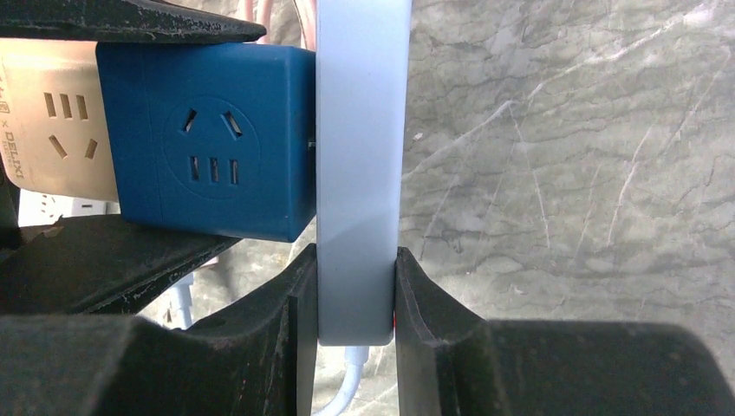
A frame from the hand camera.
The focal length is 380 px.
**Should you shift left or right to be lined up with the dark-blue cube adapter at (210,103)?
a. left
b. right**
a

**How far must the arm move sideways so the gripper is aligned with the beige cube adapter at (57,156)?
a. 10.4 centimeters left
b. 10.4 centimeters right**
a

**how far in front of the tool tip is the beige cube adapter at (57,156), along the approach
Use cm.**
1.4 centimeters

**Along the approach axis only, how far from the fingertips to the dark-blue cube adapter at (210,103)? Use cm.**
0.8 centimeters

